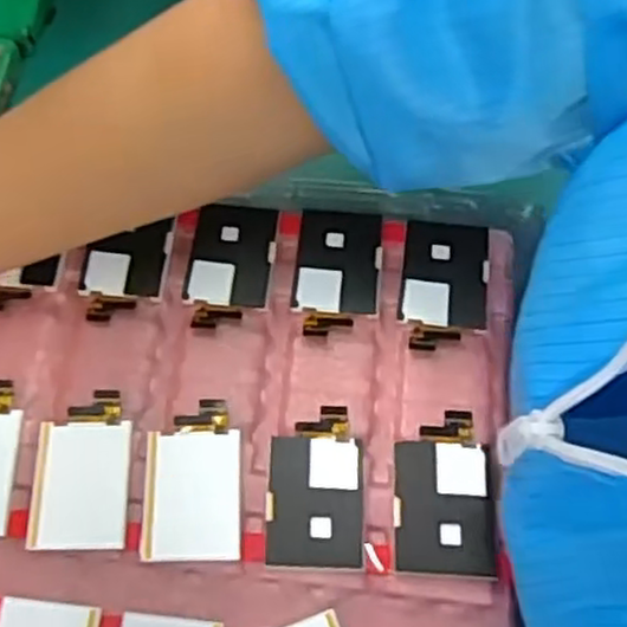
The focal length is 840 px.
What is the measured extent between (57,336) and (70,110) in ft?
0.310

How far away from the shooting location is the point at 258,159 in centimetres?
31.8

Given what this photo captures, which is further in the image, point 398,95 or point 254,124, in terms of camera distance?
point 254,124

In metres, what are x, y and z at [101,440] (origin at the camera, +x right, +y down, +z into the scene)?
(-0.081, 0.048, 0.321)

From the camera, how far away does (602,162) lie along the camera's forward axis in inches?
9.71

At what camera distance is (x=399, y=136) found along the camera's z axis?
11.16 inches

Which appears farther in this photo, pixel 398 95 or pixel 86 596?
pixel 86 596

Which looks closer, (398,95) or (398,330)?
(398,95)

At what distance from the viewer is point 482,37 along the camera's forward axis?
253 millimetres

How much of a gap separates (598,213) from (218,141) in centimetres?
13.8

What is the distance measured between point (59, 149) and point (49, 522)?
13.5 cm

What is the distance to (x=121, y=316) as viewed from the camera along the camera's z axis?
344mm

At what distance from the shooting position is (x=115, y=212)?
317 mm

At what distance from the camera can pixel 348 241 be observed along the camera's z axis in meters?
0.353

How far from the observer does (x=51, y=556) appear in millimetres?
305

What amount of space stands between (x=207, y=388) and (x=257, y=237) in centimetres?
6.7

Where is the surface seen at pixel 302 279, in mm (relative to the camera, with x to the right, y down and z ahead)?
(-5, -14, 348)

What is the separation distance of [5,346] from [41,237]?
54mm

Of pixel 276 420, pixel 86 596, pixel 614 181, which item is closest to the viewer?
pixel 614 181

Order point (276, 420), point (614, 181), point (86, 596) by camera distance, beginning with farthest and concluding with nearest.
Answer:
point (276, 420) > point (86, 596) > point (614, 181)

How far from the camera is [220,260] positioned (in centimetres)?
35.1

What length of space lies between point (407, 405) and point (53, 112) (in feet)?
0.565

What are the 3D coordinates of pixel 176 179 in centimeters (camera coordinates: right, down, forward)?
(-5.2, -5.1, 31.6)
